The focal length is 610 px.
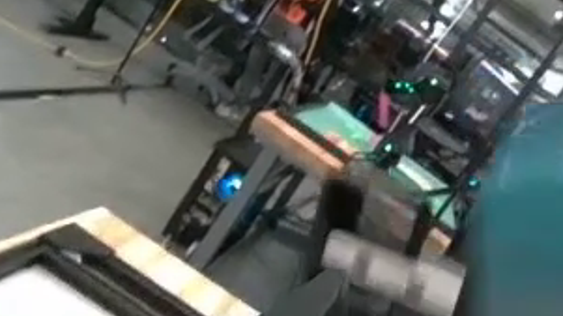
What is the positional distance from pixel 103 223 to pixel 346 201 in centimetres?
67.1

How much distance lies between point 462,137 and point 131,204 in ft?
5.889

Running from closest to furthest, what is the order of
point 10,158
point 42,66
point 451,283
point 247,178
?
1. point 451,283
2. point 247,178
3. point 10,158
4. point 42,66

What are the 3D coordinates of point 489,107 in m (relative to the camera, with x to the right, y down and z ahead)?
(1.183, -0.295, 3.338)

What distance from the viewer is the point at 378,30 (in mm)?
4273

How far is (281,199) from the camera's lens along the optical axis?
10.038ft

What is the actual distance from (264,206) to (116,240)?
2.110 meters

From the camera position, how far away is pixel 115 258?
29.71 inches

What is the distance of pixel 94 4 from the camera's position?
4.721 meters

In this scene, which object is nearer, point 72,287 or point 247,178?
point 72,287

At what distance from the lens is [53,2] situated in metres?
4.827

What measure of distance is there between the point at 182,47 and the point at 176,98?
0.408m

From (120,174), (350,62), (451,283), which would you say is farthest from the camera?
(350,62)

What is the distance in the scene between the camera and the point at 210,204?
2.617 meters

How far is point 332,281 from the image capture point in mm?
100

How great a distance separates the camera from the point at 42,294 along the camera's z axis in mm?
650

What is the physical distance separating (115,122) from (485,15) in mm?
2690

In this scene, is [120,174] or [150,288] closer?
[150,288]

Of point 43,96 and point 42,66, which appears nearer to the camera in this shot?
point 43,96

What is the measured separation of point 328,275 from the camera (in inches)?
4.03

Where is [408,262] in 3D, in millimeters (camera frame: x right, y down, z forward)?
(43, 35, 200)

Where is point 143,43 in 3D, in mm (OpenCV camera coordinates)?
(-963, -819, 4749)

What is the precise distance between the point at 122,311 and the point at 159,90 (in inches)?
158.77
